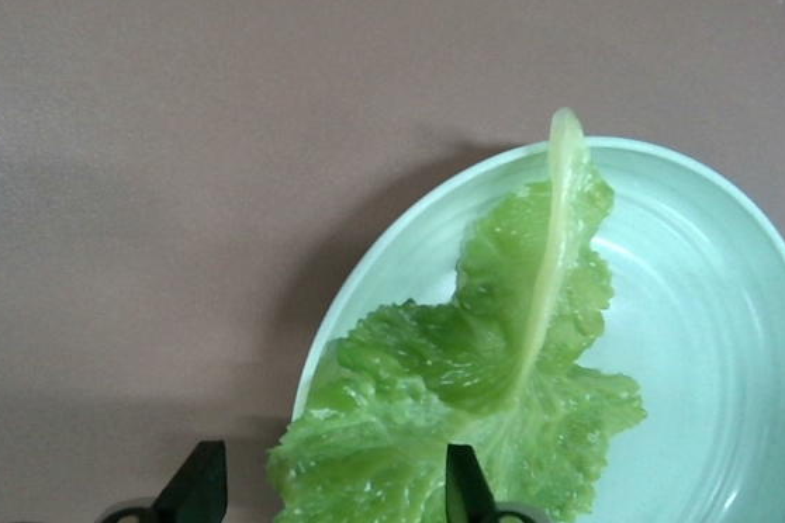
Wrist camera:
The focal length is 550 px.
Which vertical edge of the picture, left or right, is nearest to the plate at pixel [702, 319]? right
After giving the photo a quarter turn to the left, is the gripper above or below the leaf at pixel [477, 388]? below
